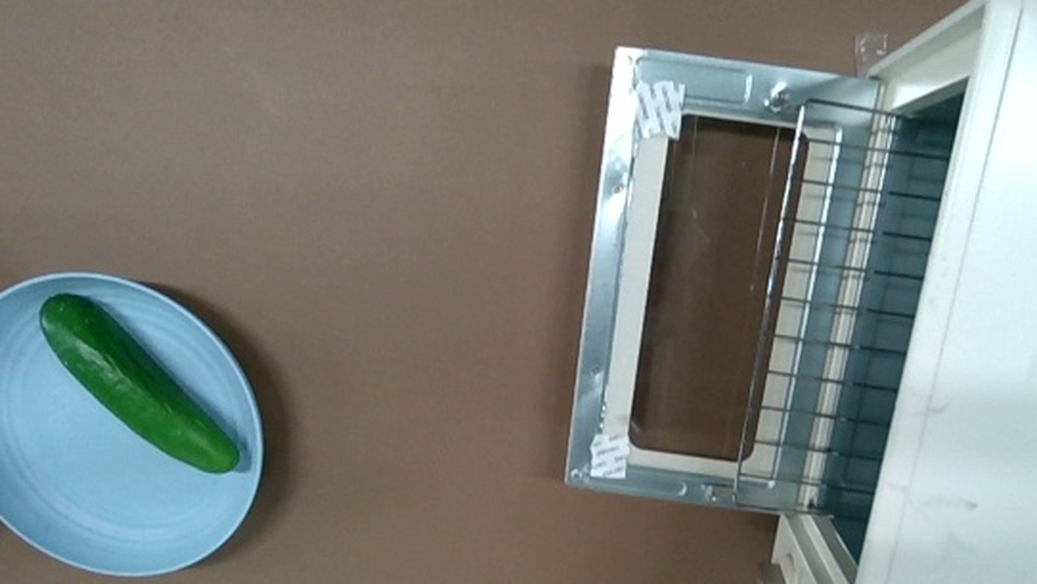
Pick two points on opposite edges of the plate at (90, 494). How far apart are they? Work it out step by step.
Actual size ≈ 22.2 cm
Edges: (132, 282), (132, 575)
Size in the image = 575 − 282 = 293 px
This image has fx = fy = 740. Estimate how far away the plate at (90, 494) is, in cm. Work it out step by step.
Depth = focal length × actual size / size in the image = 740 × 22.2 / 293 = 56.1 cm
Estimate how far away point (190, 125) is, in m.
0.50
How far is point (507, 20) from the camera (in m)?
0.48
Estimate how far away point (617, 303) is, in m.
0.49
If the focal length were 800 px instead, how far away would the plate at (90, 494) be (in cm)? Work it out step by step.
Depth = focal length × actual size / size in the image = 800 × 22.2 / 293 = 60.6 cm
